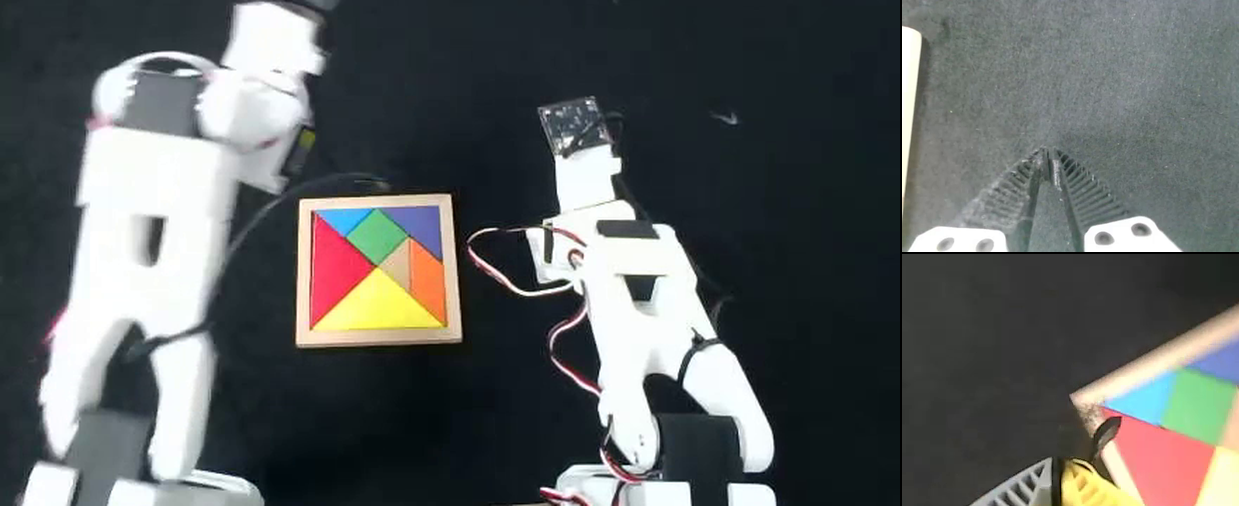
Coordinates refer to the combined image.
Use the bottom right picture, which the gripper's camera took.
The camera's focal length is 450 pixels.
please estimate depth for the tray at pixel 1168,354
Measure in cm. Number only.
25.8
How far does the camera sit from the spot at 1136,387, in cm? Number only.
26.1
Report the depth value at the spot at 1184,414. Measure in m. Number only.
0.255
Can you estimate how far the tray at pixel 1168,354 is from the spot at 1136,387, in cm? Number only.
2.6
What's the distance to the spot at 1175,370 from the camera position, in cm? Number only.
25.7
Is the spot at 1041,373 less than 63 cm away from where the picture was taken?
Yes.
